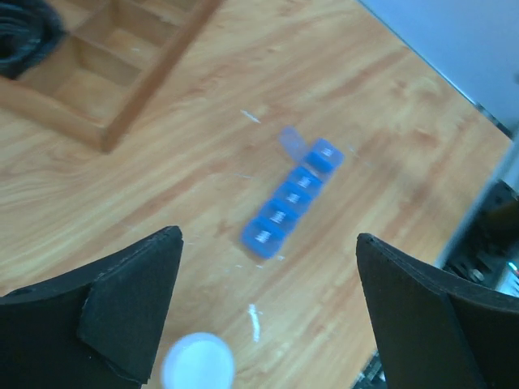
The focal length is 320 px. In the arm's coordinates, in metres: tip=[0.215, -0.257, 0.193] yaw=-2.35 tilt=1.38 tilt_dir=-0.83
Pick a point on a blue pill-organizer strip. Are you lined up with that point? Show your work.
Blue pill-organizer strip: at (263, 235)
Spot straight below the gripper: (214, 302)
Error right in the picture ≈ 0.041 m
Error up in the picture ≈ 0.065 m
Picture right, in the arm's axes = (cos(yaw), sin(yaw)) = (cos(-2.35), sin(-2.35)) = (-0.703, -0.711)
Picture up, in the arm's axes = (-sin(yaw), cos(yaw)) = (0.711, -0.703)
Move = error right × picture right + error up × picture up = 0.041 × (-0.703, -0.711) + 0.065 × (0.711, -0.703) = (0.017, -0.075) m
Goal = tip + move = (0.215, -0.257) + (0.017, -0.075) = (0.232, -0.332) m
Distance to move = √(0.017² + (-0.075)²) = 0.077 m
Lined up (within 0.02 m)? 0.077 ≥ 0.02, so no
